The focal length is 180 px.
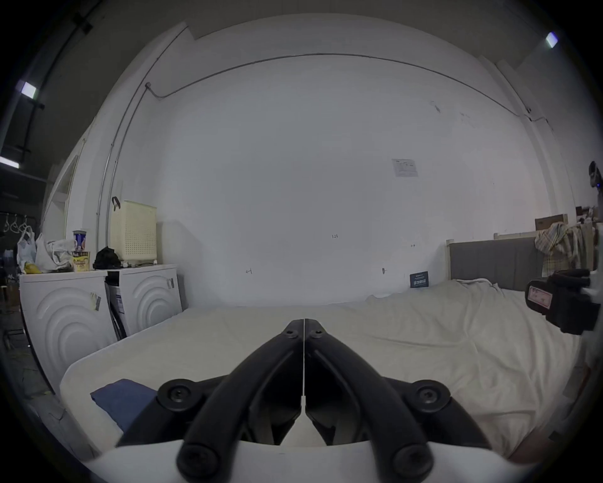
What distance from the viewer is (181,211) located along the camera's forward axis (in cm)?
135.4

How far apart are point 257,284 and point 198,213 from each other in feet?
2.561

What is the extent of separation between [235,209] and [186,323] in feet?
2.901

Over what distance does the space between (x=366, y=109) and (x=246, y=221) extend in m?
1.474

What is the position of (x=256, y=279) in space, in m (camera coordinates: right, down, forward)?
(-0.337, 0.276, 1.273)

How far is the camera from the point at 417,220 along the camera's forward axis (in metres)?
1.216

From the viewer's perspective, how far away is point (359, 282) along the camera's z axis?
1219mm

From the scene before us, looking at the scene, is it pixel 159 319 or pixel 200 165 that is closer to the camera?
pixel 159 319

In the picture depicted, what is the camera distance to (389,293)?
119.4 centimetres

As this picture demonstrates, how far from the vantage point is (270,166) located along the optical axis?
1.314m

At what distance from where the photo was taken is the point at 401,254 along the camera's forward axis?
1214mm

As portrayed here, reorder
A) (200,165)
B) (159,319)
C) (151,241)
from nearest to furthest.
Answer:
(159,319)
(151,241)
(200,165)

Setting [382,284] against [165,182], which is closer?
[382,284]

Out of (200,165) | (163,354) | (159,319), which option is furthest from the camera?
(200,165)

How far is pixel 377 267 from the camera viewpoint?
122.0 centimetres

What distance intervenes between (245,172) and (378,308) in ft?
4.429

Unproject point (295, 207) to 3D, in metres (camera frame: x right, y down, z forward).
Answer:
(-0.046, -0.253, 1.284)

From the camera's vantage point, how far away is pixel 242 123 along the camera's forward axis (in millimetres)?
1365

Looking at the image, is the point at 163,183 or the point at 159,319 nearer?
the point at 159,319

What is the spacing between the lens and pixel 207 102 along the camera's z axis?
1.422m

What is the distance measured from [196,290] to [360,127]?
6.437 feet

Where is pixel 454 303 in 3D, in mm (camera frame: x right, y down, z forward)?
(776, 314, 657)

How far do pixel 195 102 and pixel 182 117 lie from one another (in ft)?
0.811
